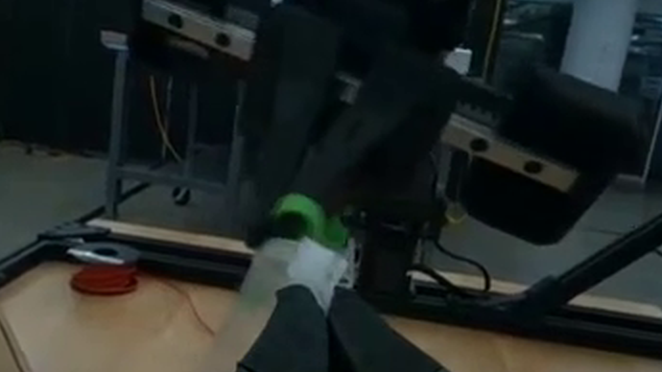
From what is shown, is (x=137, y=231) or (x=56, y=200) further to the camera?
(x=56, y=200)

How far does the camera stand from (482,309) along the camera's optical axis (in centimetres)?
63.6

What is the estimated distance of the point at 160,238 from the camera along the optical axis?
729 millimetres

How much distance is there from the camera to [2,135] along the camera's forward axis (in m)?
4.54

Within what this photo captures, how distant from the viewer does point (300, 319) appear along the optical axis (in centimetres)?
9.0

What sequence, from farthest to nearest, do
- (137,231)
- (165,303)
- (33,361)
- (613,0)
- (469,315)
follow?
(613,0), (137,231), (469,315), (165,303), (33,361)

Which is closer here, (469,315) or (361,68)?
(361,68)

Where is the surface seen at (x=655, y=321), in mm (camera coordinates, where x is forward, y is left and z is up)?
(681, -339, -143)

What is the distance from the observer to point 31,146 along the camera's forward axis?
14.927ft

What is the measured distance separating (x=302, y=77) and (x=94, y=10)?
475.3 cm

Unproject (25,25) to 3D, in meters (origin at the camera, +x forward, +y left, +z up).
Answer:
(4.461, 2.280, 1.197)

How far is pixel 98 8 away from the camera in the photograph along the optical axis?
445.0 centimetres

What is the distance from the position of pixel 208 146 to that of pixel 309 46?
3423mm

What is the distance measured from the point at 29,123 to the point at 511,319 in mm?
4641

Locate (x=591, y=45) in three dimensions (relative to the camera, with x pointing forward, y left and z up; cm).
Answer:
(522.8, -206.7, 112.4)

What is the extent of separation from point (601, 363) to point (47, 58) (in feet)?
15.36

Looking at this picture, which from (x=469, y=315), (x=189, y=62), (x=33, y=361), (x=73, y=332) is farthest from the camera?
(x=469, y=315)

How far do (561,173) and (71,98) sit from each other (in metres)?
4.77

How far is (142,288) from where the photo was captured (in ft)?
1.99

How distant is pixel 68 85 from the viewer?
4.49 m

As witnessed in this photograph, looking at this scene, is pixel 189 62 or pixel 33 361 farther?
pixel 33 361

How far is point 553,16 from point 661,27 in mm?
823

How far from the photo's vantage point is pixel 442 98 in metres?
0.21
